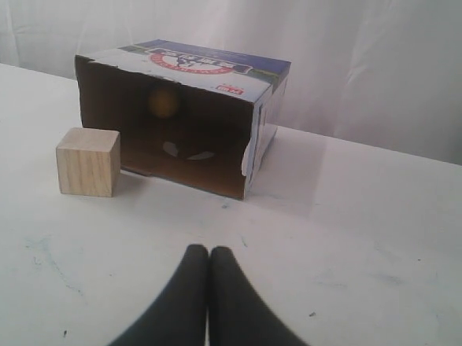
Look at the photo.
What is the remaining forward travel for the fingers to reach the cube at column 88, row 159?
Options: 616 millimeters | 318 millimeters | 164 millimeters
318 millimeters
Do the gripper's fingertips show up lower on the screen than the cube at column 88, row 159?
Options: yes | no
yes
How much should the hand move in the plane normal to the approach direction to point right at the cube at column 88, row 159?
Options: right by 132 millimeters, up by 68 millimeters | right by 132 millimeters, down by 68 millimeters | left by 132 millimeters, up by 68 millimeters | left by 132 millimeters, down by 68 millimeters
left by 132 millimeters, down by 68 millimeters
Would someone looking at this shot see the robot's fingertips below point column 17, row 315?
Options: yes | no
no
